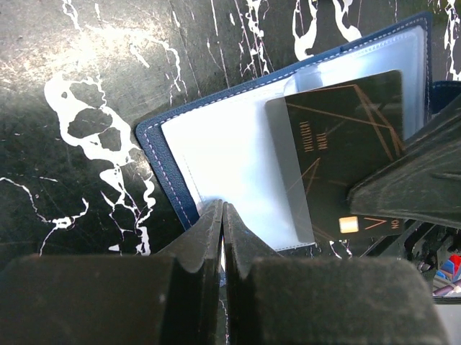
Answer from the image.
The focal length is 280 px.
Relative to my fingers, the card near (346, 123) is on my right.
